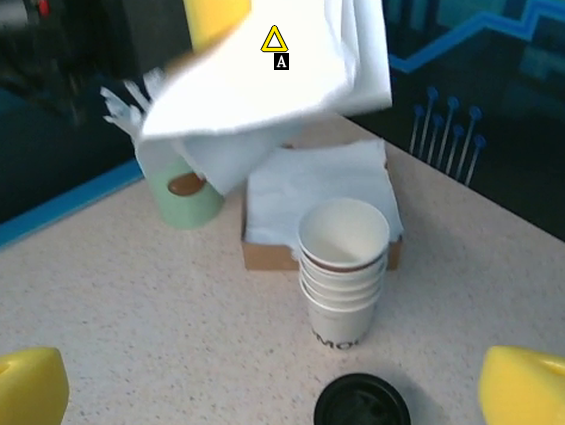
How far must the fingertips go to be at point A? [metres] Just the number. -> 0.165
